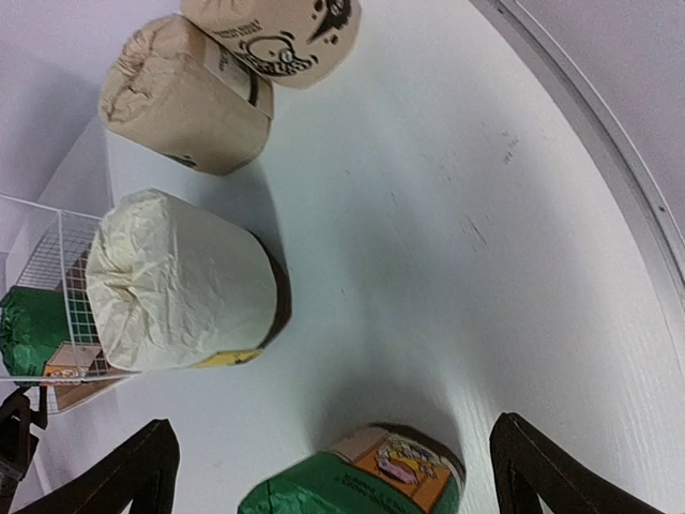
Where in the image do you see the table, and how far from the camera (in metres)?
(451, 213), 0.231 metres

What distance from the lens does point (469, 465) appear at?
0.21 meters

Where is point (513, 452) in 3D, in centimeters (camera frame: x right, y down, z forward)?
(4.7, 5.1, 8.0)

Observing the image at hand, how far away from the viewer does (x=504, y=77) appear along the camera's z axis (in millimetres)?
220

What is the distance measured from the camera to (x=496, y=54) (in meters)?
0.22

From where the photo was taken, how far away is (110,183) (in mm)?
435

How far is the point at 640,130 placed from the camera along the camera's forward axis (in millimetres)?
172

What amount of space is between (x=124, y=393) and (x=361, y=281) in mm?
335

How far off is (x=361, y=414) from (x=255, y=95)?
0.26 metres

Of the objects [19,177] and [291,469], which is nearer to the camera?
[291,469]

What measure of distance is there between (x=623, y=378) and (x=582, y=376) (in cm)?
2.8

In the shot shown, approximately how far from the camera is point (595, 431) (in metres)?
0.17

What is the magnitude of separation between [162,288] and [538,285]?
0.706ft

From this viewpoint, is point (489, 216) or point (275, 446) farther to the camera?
point (275, 446)

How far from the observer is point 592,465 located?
0.552 feet

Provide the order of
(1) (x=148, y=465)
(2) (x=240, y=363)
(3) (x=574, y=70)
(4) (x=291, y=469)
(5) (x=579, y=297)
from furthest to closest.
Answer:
(2) (x=240, y=363)
(3) (x=574, y=70)
(5) (x=579, y=297)
(4) (x=291, y=469)
(1) (x=148, y=465)

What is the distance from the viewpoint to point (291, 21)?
0.22 m

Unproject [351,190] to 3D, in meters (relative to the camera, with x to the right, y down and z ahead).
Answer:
(0.012, -0.049, 0.266)
